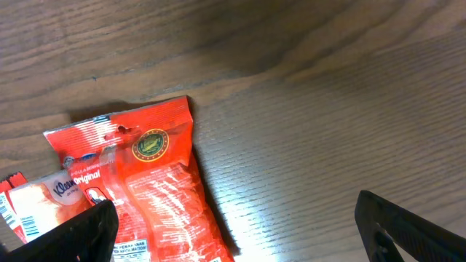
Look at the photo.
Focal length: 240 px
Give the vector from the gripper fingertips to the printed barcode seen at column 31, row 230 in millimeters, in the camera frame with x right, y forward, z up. (-136, 66, -34)
